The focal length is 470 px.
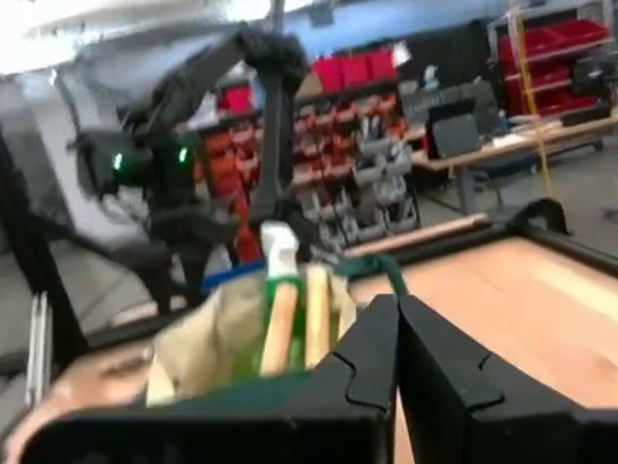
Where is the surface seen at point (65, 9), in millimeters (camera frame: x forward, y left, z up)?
(4415, 2229, 2045)

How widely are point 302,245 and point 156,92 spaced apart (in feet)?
0.965

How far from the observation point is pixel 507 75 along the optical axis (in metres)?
4.285

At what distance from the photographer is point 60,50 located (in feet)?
15.660

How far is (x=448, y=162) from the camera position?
2.223m

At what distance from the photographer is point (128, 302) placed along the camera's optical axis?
12.187 ft

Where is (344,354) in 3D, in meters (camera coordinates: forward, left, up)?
(0.073, -0.006, -0.019)

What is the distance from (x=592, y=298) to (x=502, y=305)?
97mm

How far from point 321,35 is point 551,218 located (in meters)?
4.498

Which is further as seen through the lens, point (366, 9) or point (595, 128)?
point (366, 9)

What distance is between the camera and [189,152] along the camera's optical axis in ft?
1.907

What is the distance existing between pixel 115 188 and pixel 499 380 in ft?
1.769

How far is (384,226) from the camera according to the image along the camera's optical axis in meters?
2.390

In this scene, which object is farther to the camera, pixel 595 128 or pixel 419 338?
pixel 595 128

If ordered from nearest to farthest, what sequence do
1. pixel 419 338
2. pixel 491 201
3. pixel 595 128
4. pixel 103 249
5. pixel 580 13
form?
pixel 419 338 < pixel 103 249 < pixel 595 128 < pixel 491 201 < pixel 580 13

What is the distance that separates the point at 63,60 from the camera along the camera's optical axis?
4789mm

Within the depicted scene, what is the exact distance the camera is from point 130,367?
0.644 meters

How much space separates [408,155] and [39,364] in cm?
199.6

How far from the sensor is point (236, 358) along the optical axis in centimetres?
37.3

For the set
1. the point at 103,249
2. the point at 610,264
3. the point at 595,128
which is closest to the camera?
the point at 610,264

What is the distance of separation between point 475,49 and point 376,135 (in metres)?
2.909

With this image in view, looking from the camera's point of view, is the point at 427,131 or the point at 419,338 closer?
the point at 419,338

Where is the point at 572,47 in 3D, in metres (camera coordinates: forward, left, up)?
(4.193, -2.524, 1.760)
